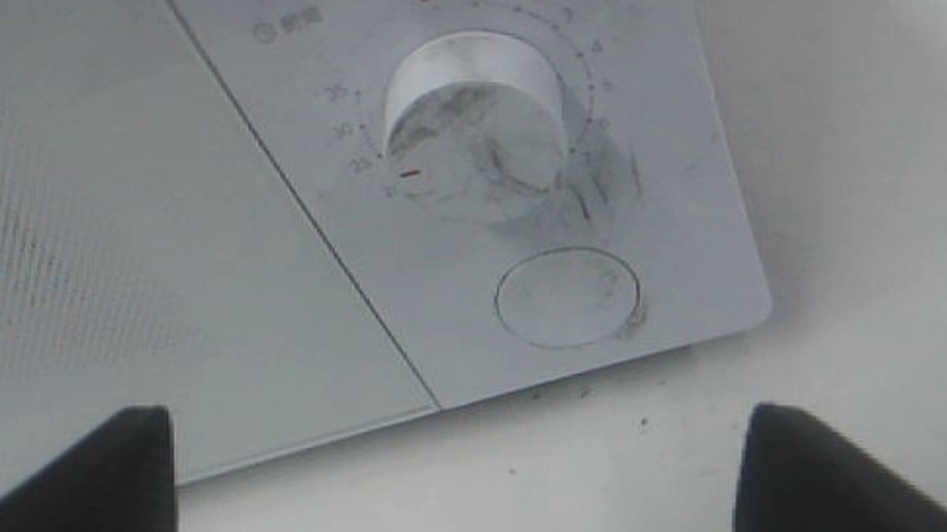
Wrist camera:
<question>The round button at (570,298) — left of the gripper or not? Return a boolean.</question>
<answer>False</answer>
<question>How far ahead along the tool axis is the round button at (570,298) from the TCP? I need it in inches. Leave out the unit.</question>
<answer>4.7</answer>
